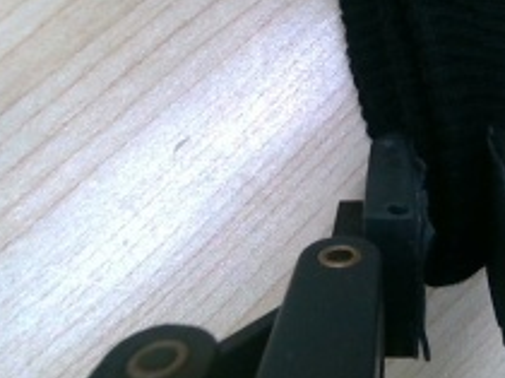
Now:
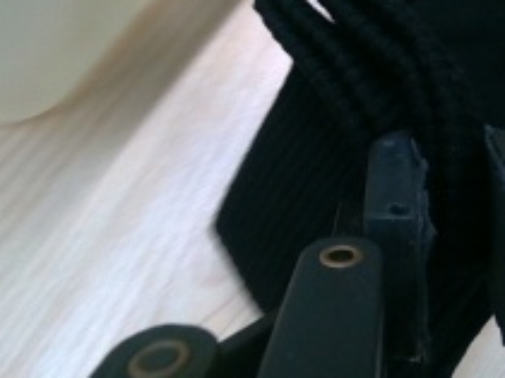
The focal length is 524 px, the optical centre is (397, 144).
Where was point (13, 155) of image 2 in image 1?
out of view
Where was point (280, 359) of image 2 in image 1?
on the gripper
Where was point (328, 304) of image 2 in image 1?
on the gripper
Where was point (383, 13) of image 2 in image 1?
moved
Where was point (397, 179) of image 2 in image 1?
on the gripper
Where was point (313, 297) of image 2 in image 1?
on the gripper
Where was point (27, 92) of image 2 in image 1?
out of view
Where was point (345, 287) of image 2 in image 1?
on the gripper
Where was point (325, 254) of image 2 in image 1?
on the gripper
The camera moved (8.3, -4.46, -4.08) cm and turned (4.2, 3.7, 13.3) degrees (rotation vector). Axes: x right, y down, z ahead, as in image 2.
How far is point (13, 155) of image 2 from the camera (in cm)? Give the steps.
Same point in image 1: out of view, so can't triangulate
Depth ≈ 16.2 cm
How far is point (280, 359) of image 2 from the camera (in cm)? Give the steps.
Same point in image 1: it moves with the camera, so can't triangulate
Depth ≈ 5.4 cm
